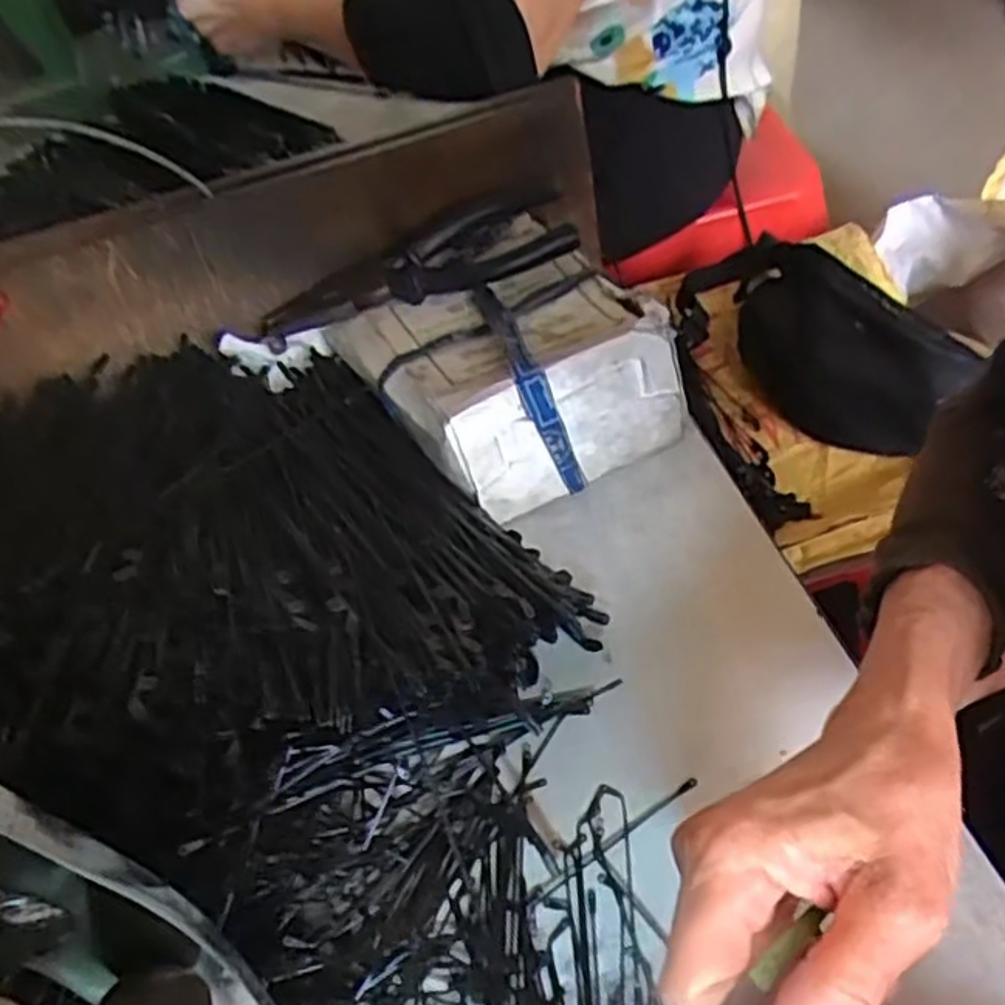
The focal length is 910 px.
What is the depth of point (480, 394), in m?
0.45
